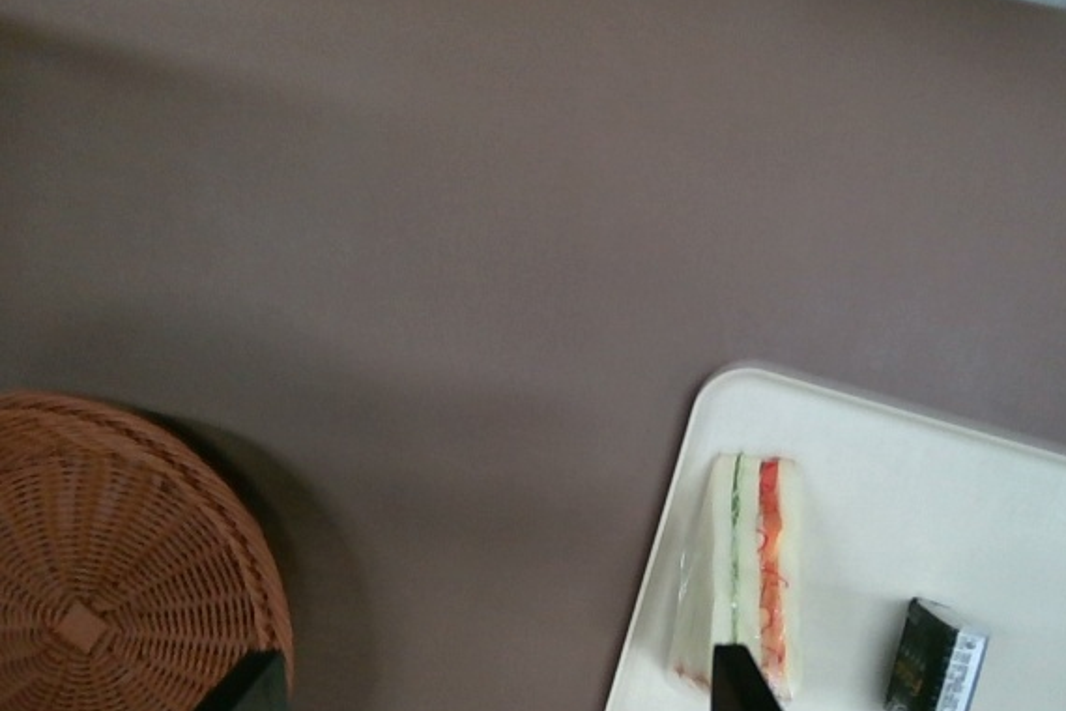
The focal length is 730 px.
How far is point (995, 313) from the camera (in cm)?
43.9
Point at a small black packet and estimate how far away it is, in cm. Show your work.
Position in the image: (934, 672)
Edge pixels: (893, 667), (974, 690)
Span in pixels = sqrt((974 - 893)**2 + (690 - 667)**2) = 84 px
Actual span ~ 4.8 cm
Distance from the camera = focal length * actual span / span in pixels = 730 * 4.8 / 84 = 41.7 cm
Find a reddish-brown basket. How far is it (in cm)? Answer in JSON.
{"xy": [103, 580], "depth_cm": 44.2}
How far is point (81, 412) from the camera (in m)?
0.401
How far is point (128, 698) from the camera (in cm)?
45.0
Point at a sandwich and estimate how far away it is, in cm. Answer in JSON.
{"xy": [752, 577], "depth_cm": 38.3}
